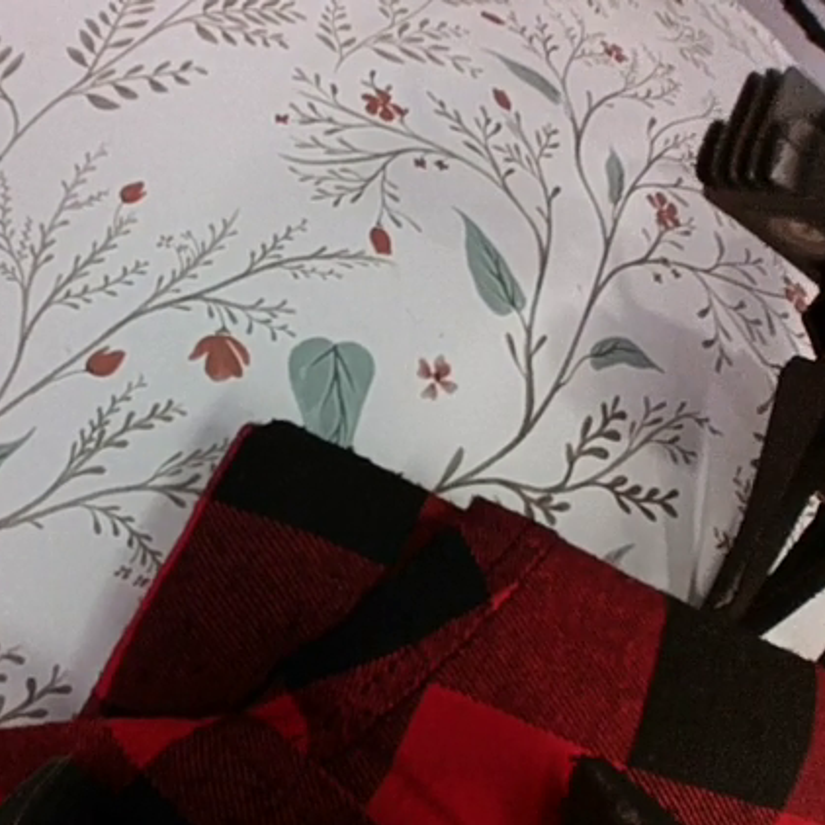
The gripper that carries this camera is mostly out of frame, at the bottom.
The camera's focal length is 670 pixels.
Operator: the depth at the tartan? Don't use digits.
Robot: Ten centimetres.
